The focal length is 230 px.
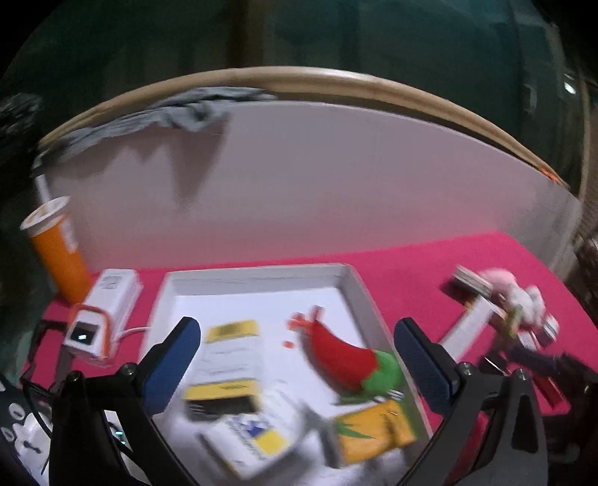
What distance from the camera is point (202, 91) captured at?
22.6 cm

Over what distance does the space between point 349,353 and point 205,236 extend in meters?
0.27

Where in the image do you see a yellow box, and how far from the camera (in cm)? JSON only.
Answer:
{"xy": [374, 430], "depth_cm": 14.5}

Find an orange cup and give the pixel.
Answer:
[56,250]

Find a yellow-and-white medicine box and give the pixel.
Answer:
(230, 359)

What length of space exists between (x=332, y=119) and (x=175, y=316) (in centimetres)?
34.3

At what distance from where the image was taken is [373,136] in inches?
11.99

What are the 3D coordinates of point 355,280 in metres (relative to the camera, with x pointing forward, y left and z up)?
(0.300, -0.078, -0.038)

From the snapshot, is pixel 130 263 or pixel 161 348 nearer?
pixel 161 348

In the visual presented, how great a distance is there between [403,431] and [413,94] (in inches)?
18.73

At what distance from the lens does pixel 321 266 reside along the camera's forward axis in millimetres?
317

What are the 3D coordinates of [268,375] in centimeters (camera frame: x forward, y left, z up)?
(21.7, 3.1, -13.1)

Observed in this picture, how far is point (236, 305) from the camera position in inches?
11.58

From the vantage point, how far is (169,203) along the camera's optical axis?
0.29 m

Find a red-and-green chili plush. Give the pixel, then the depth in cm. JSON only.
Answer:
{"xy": [344, 359], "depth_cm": 20.2}

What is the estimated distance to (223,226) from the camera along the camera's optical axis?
1.101ft

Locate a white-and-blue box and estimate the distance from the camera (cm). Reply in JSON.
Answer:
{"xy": [254, 437], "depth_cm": 12.3}

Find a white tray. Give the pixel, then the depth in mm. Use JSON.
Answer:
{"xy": [258, 276], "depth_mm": 305}

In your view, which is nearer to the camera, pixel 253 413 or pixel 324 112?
pixel 253 413

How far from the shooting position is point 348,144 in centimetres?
30.6

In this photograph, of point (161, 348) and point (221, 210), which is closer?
point (161, 348)

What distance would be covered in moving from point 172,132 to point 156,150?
0.110ft

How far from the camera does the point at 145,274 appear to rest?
32.8 centimetres
